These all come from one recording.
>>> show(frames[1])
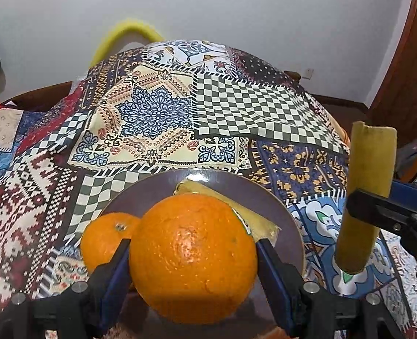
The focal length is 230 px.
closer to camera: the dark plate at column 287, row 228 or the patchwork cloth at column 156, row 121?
The dark plate, I think.
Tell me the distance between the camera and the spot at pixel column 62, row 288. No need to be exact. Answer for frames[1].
Around 6 in.
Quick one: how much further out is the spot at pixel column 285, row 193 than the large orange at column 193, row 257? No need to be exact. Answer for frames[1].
Something like 7 in.
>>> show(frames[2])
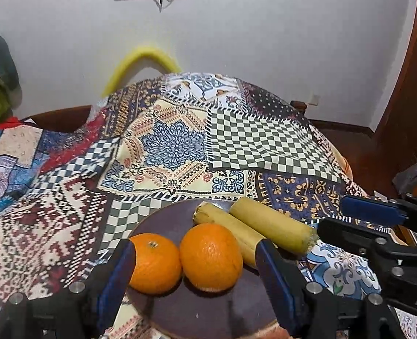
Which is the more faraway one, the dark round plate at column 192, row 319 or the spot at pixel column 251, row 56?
I'd go with the spot at pixel column 251, row 56.
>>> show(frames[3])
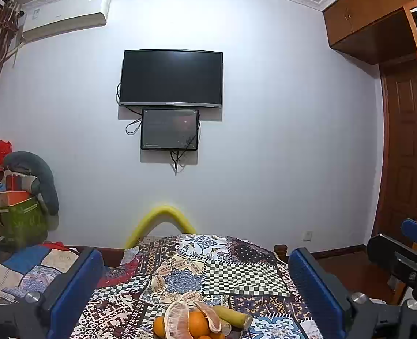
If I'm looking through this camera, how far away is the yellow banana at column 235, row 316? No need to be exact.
Roughly 16 in from the viewpoint.
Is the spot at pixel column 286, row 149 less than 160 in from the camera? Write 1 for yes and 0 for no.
1
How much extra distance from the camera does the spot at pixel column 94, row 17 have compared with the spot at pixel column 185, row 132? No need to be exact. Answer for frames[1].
The spot at pixel column 94, row 17 sits 24 in further back.
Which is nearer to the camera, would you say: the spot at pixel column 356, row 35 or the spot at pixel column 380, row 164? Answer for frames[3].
Looks like the spot at pixel column 356, row 35.
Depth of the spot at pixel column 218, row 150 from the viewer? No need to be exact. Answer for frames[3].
It's about 65 in away.
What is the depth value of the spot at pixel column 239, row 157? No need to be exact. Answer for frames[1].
The depth is 12 in.
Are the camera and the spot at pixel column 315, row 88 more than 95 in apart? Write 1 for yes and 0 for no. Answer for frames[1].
0
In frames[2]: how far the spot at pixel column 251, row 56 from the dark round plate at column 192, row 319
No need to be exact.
About 57 in.
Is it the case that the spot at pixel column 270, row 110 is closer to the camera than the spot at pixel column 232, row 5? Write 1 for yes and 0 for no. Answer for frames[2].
1
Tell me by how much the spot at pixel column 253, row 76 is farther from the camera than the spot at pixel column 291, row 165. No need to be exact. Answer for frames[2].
I'd say 40 in.
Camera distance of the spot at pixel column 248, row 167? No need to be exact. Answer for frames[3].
Maybe 67 in.
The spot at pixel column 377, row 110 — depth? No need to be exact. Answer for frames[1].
Approximately 66 in.
